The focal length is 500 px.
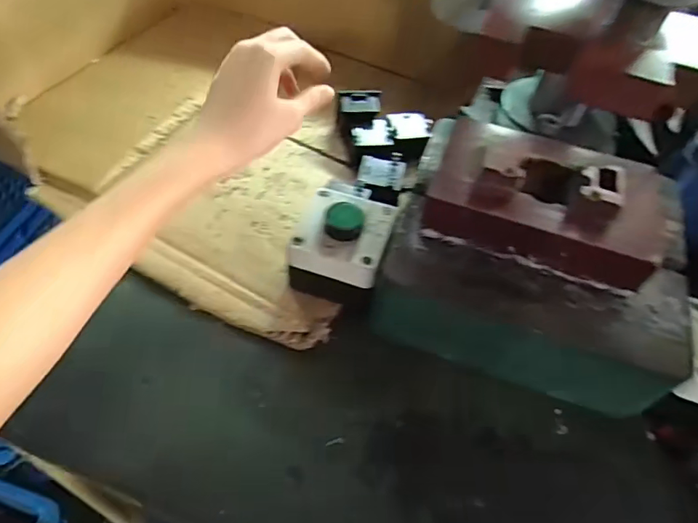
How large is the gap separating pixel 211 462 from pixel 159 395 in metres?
0.055

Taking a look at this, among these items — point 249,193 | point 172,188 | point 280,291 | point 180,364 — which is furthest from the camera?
point 249,193

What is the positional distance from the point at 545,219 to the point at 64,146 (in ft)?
1.320

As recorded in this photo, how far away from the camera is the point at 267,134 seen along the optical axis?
327 millimetres

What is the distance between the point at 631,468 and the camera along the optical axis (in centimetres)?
34.0

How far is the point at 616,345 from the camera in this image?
313 mm

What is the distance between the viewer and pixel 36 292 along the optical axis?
0.242 meters

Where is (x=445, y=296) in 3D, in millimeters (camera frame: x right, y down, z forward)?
(64, 24, 344)

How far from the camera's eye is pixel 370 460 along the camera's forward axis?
0.319 meters

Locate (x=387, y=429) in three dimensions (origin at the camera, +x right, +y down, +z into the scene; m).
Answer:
(0.025, 0.111, 0.331)

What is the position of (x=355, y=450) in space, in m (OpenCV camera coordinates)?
(0.003, 0.122, 0.322)

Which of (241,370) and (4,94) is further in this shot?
(4,94)

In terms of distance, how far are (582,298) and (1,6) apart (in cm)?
53.1

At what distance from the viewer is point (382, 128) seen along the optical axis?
46.7 cm

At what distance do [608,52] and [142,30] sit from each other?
529 millimetres

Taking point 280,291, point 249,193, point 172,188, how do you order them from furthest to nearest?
1. point 249,193
2. point 280,291
3. point 172,188

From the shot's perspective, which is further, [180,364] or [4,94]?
[4,94]

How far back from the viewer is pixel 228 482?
1.018ft

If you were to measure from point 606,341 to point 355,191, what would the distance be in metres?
0.215

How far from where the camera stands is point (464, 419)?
13.68 inches

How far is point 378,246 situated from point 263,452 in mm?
158

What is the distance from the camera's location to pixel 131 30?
57.9 centimetres
